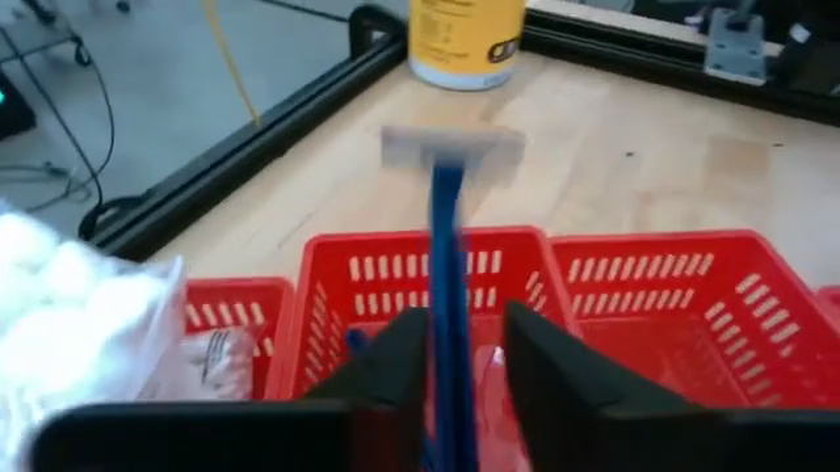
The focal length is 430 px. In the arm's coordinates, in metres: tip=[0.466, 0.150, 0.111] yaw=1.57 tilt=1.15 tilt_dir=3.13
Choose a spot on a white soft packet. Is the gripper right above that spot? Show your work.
White soft packet: pixel (92, 306)
Spot straight below the gripper: (462, 314)
Gap right in the picture ≈ -0.123 m
Gap up in the picture ≈ 0.022 m
Picture right, in the arm's axes = (cos(yaw), sin(yaw)) = (cos(1.57), sin(1.57)) = (0.001, 1.000)
Picture up, in the arm's axes = (-sin(yaw), cos(yaw)) = (-1.000, 0.001)
Move = gap right × picture right + gap up × picture up = -0.123 × (0.001, 1.000) + 0.022 × (-1.000, 0.001) = (-0.022, -0.123) m
New position = tip + move = (0.466, 0.150) + (-0.022, -0.123) = (0.444, 0.027) m
Length of the move = √((-0.022)² + (-0.123)²) = 0.125 m
Lined up (within 0.02 m)? 0.125 ≥ 0.02, so no
